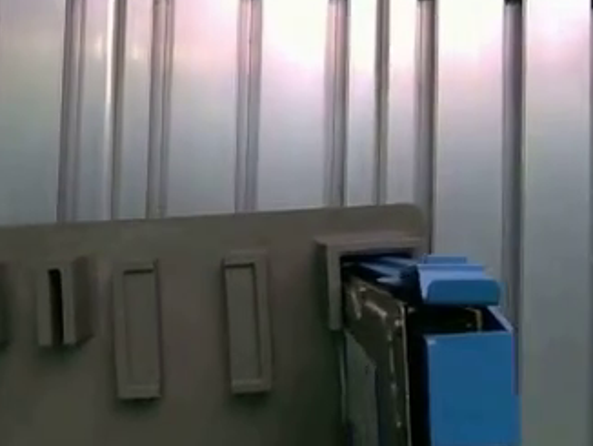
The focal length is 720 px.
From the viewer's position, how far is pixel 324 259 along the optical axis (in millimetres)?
288

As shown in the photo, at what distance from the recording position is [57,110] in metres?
0.317

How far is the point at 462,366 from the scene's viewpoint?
16.4cm

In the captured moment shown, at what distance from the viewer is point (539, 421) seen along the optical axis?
32.5 centimetres

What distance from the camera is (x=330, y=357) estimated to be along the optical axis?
1.027ft

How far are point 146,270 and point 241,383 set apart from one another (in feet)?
0.202

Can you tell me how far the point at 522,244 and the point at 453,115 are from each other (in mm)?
65

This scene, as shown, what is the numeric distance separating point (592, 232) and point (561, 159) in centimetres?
3.5

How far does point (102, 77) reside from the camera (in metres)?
0.318

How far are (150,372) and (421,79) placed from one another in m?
0.175

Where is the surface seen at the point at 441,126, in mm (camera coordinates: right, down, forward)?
(65, -43, 323)

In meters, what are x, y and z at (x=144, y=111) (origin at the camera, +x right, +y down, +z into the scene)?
(-0.068, -0.050, 0.319)

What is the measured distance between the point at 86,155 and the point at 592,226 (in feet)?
0.750

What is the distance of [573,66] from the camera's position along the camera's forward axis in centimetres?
32.5

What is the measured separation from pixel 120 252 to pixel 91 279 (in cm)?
1.7

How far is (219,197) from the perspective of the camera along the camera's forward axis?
0.319m

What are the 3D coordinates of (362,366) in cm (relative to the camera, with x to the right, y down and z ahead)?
(2.1, 4.5, 22.9)

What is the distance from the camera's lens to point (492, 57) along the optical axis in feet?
1.061
